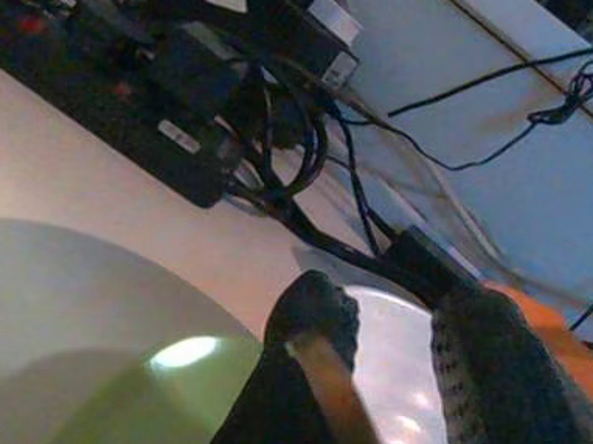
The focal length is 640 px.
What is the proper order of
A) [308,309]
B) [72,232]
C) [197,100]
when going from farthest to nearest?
[197,100]
[72,232]
[308,309]

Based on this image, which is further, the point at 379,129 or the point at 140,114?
the point at 379,129

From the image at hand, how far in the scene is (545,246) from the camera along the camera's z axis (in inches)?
20.41

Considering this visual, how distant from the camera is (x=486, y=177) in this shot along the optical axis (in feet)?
1.78

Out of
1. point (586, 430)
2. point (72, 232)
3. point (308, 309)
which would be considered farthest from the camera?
point (72, 232)

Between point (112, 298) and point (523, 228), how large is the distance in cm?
38.7

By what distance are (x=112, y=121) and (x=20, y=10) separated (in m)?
0.07

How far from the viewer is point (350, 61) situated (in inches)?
21.90

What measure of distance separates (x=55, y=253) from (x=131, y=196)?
83 mm

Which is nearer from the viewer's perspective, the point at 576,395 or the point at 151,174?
the point at 576,395

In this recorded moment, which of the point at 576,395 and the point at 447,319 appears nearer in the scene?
the point at 576,395

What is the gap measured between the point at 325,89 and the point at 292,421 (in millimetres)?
513

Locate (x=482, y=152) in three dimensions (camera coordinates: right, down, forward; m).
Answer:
(0.162, -0.060, 0.546)

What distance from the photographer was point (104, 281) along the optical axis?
250 millimetres

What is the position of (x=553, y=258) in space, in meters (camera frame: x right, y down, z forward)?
(0.216, 0.031, 0.515)

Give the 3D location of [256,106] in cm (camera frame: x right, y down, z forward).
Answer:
(-2.7, -7.9, 44.7)

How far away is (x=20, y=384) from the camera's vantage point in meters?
0.18

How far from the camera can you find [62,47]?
349 mm

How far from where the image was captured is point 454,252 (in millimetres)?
546

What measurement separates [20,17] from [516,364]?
34.3 cm

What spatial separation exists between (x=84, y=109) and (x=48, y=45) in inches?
1.42

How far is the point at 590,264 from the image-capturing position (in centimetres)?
50.2

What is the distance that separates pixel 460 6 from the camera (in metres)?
0.56
